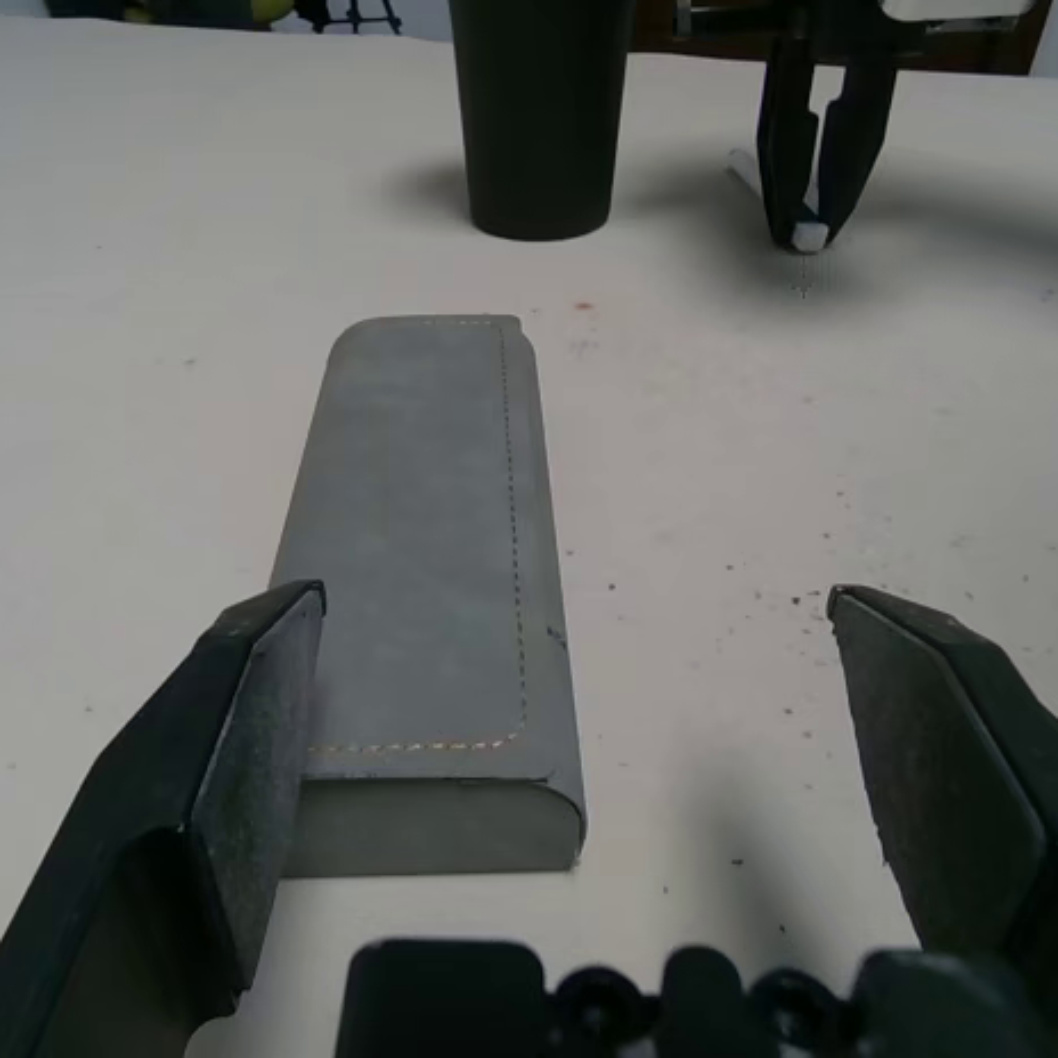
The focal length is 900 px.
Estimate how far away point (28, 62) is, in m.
0.67
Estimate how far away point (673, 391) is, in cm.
26.5
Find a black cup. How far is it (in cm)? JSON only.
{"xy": [543, 30], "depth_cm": 30.7}
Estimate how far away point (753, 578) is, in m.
0.20
